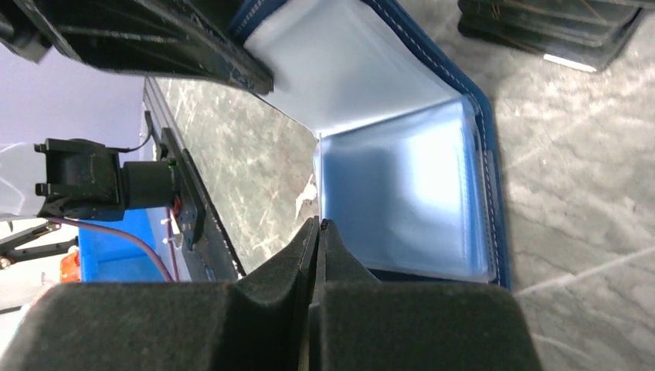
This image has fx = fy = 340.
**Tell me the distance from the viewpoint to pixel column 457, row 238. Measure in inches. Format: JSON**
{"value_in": 4.9}

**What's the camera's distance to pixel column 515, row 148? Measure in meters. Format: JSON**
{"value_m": 0.117}

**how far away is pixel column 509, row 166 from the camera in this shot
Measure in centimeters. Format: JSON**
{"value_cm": 11.9}

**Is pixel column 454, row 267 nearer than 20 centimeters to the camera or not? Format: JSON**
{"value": true}

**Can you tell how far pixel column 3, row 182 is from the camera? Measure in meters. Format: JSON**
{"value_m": 0.314}

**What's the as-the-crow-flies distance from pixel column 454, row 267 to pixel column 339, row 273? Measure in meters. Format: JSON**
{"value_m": 0.062}

